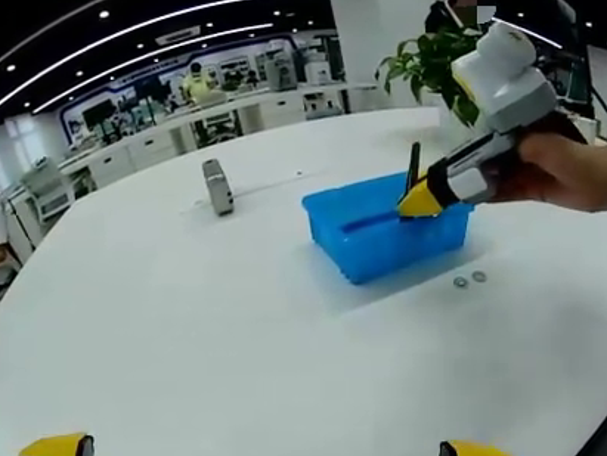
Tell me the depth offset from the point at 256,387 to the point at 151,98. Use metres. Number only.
4.37

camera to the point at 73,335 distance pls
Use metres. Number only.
0.28

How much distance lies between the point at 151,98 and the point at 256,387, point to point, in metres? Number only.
5.59

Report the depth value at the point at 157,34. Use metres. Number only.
4.11

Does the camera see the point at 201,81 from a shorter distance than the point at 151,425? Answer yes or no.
No.

